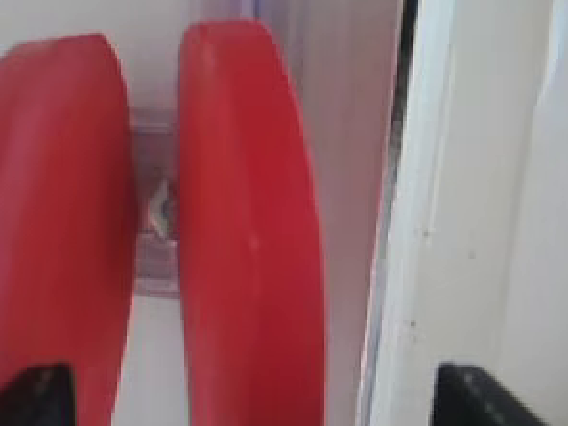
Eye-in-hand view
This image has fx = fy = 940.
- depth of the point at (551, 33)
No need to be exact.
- roughly 6 inches
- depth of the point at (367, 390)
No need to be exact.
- roughly 8 inches
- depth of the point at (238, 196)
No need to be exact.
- roughly 4 inches
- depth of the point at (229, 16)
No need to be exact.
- roughly 7 inches
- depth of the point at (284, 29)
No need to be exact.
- roughly 7 inches
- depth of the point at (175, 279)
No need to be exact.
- roughly 7 inches
